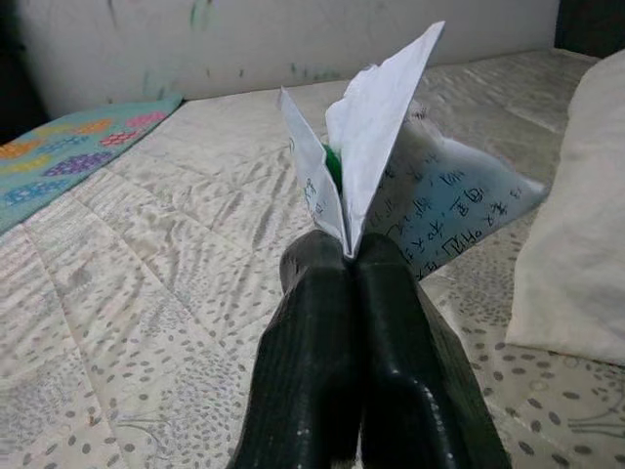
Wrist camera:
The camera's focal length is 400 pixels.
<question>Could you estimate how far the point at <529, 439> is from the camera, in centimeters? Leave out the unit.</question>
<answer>23.4</answer>
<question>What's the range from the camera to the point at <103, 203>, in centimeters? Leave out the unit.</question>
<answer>66.7</answer>
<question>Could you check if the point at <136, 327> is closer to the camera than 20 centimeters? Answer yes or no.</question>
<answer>No.</answer>
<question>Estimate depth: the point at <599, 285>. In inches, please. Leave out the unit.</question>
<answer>10.7</answer>
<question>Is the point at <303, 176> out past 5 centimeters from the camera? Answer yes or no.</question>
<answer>Yes.</answer>
